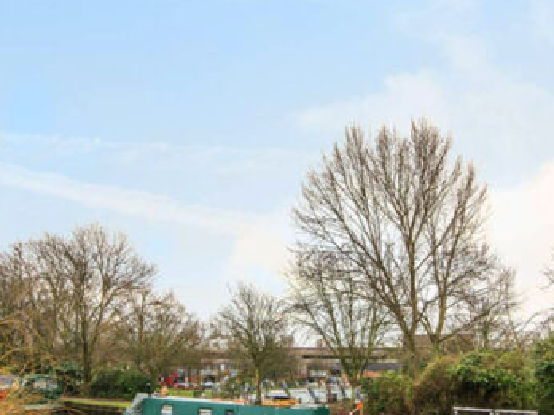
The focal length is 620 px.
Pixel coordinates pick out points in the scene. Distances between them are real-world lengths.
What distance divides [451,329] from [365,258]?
217 inches

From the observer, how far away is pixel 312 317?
32.0 meters

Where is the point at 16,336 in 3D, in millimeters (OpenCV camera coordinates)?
(-3757, 1893, 8999)

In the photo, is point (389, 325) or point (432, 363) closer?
point (432, 363)

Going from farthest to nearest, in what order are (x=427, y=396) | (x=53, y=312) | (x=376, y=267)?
(x=53, y=312) → (x=376, y=267) → (x=427, y=396)

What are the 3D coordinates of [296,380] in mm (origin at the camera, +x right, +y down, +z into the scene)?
(2026, 17397, 60144)

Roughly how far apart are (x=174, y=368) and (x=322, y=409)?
73.7 ft

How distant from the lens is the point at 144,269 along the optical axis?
4445cm

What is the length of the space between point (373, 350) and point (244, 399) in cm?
739

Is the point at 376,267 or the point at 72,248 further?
the point at 72,248

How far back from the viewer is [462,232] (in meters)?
29.7

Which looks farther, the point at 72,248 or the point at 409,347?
the point at 72,248

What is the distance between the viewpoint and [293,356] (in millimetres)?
52867

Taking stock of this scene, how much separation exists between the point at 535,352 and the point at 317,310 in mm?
12254

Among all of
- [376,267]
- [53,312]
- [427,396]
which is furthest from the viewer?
[53,312]

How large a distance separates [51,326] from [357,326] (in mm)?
20292

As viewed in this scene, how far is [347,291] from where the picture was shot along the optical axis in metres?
29.5

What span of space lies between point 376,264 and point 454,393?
7.62 metres

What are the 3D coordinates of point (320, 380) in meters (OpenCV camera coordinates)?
(4.82, 19.01, 65.63)

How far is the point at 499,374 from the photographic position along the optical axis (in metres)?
23.9

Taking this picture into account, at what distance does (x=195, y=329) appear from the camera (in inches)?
1795

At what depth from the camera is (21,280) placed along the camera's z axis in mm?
42114

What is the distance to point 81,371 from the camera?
4048 centimetres
